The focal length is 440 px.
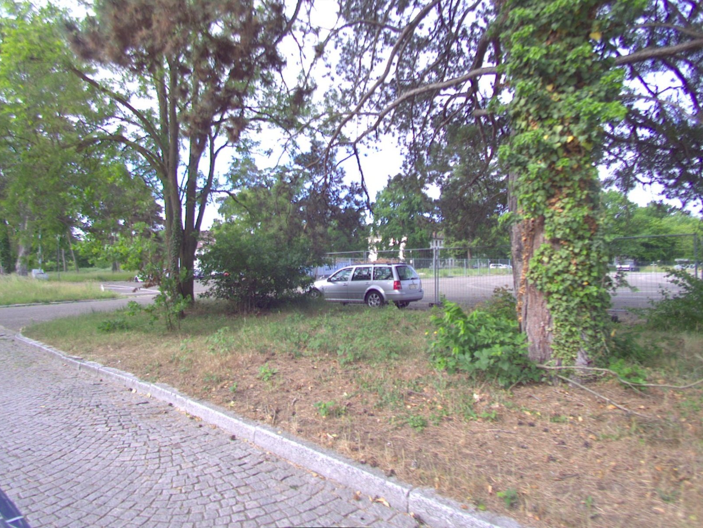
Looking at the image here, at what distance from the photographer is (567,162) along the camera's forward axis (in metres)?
4.02

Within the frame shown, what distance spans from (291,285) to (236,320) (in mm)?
1689

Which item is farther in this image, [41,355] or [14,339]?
[14,339]

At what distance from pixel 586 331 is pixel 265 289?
8710 mm

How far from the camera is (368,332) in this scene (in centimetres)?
823

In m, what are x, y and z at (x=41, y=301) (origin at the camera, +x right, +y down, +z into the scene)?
(-14.11, 1.65, 19.16)

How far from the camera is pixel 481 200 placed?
1440cm

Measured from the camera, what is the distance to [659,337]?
204 inches

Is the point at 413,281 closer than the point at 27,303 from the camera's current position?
Yes

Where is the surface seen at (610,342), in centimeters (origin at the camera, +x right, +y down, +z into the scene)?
(230, 68, 405)

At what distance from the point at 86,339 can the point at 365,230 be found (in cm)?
772

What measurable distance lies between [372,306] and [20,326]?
10095mm

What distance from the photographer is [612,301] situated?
412 centimetres

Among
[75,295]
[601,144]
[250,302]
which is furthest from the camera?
[75,295]

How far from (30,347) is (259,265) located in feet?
16.5

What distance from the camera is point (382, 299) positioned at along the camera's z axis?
529 inches

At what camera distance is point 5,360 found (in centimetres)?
733

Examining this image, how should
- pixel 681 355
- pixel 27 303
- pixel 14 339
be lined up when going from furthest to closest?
pixel 27 303, pixel 14 339, pixel 681 355

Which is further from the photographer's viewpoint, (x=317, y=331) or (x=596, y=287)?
(x=317, y=331)

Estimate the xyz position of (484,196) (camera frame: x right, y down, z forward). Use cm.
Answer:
(425, -211, 1434)

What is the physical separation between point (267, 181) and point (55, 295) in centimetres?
1630

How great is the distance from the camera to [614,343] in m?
4.04

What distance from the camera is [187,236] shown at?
1183cm
